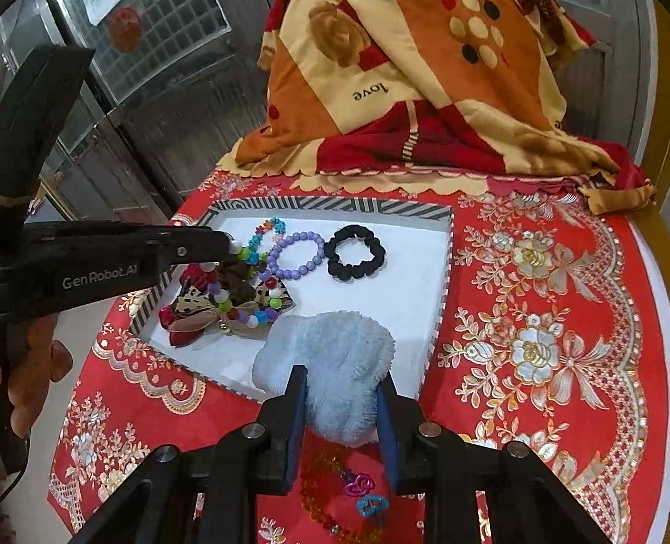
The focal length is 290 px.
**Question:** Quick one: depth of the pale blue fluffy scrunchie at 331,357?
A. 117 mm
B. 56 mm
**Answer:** A

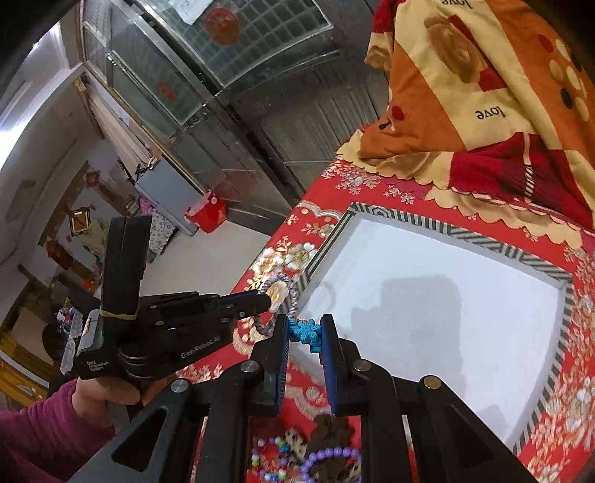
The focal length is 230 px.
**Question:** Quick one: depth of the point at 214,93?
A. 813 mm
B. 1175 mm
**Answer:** A

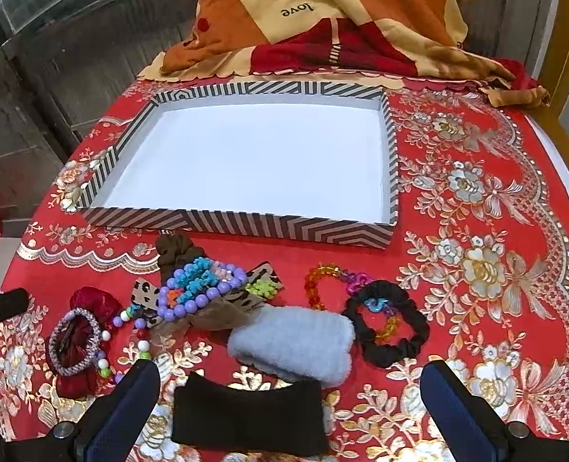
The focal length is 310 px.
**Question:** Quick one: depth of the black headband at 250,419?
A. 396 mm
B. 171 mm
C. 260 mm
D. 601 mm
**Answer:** B

